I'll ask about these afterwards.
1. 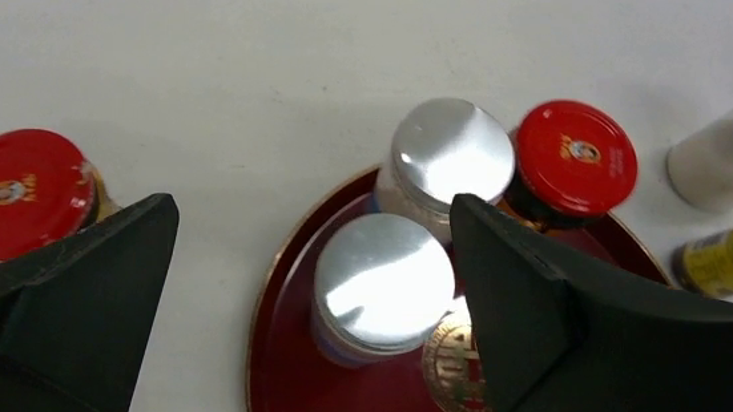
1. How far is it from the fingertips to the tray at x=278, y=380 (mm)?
229 mm.
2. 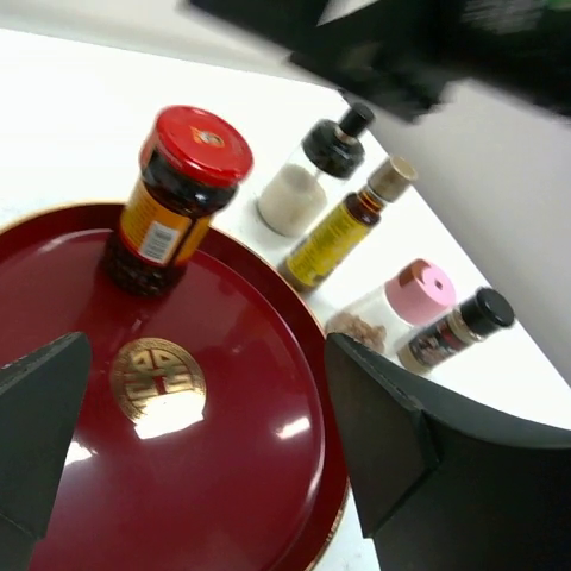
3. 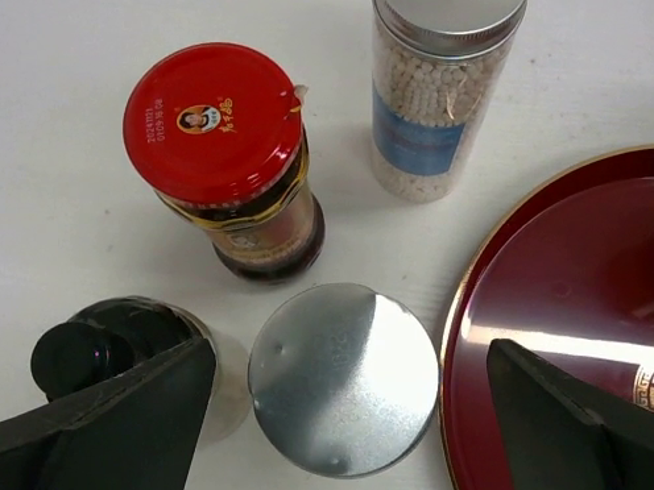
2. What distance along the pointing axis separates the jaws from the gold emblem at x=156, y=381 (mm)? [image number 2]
78 mm.
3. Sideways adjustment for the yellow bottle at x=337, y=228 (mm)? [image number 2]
105 mm to the right.
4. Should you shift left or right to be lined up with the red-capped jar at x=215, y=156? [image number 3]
Left.
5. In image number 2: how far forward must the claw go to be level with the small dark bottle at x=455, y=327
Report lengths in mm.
159 mm.
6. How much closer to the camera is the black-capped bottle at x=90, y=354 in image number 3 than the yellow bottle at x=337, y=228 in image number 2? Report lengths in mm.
233 mm.
